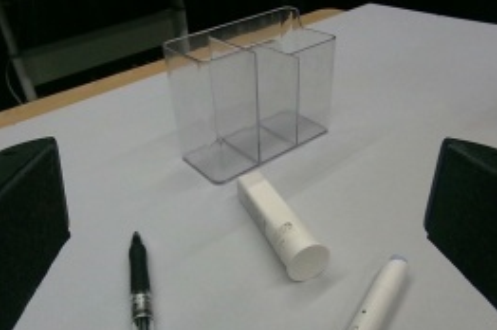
Grasp planning: width of the organizer, in centimetres? Answer in JSON.
=> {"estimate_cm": 13.5}
which is deeper the organizer or the pen
Answer in JSON.
=> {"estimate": "organizer"}
how far away is the pen @ (139, 311) from the organizer @ (249, 90)
Measure in centimetres. Answer in JSON.
=> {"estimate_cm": 17.0}
